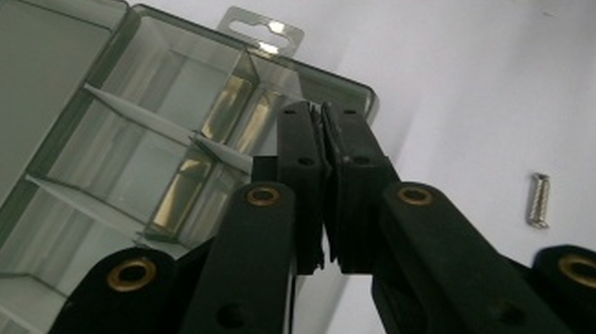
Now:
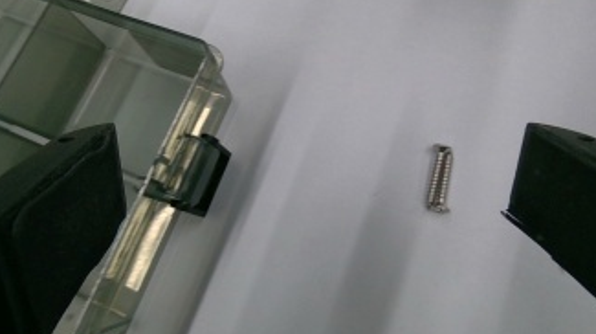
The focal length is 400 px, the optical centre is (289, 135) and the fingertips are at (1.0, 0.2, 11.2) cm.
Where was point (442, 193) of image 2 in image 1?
[542, 213]
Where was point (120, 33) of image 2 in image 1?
[285, 74]
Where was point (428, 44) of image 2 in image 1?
[524, 91]
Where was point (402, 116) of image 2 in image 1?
[506, 149]
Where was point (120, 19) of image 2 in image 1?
[299, 66]
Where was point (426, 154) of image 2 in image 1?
[527, 180]
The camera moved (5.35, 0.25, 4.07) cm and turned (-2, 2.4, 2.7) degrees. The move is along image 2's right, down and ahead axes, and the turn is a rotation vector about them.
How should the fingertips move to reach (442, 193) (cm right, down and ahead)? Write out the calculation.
Same point in image 1: (542, 213)
Lens distortion: small
Corrected for the turn = (542, 213) rotated by (2, -2.4, -2.7) degrees = (521, 186)
Disparity in x = 521 - 442 = 79 px
Pixels from centre = 521 - 289 = 232 px
Depth = (focal length * move right - pixels from centre * move ahead) / disparity = (400 * 5.35 - 232 * 4.07) / 79 = (2140 - 944.24) / 79 = 1195.76 / 79 = 15.1 cm
Right of the camera = (x - centre x) * depth / focal length = (442 - 289) * 15.1 / 400 = 5.8 cm
Down from the camera = (y - centre y) * depth / focal length = (193 - 135) * 15.1 / 400 = 2.2 cm
Offset = (right, down, depth) - fingertips = (5.8, 2.2, 15.1) - (1.0, 0.2, 11.2) = (4.8, 2.0, 3.9) cm
If I closed now, would that point be between the fingertips? no
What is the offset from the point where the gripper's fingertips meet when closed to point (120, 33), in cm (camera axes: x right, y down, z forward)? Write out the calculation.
Same point in image 1: (285, 74)
Lens distortion: small
Corrected for the turn = (285, 74) rotated by (2, -2.4, -2.7) degrees = (265, 60)
Disparity in x = 265 - 120 = 145 px
Pixels from centre = 265 - 289 = -24 px
Depth = (focal length * move right - pixels from centre * move ahead) / disparity = (400 * 5.35 - (-24) * 4.07) / 145 = (2140 - (-97.68)) / 145 = 2237.68 / 145 = 15.4 cm
Right of the camera = (x - centre x) * depth / focal length = (120 - 289) * 15.4 / 400 = -6.5 cm
Down from the camera = (y - centre y) * depth / focal length = (33 - 135) * 15.4 / 400 = -3.9 cm
Offset = (right, down, depth) - fingertips = (-6.5, -3.9, 15.4) - (1.0, 0.2, 11.2) = (-7.5, -4.1, 4.2) cm
If I closed now, would that point be between the fingertips? no
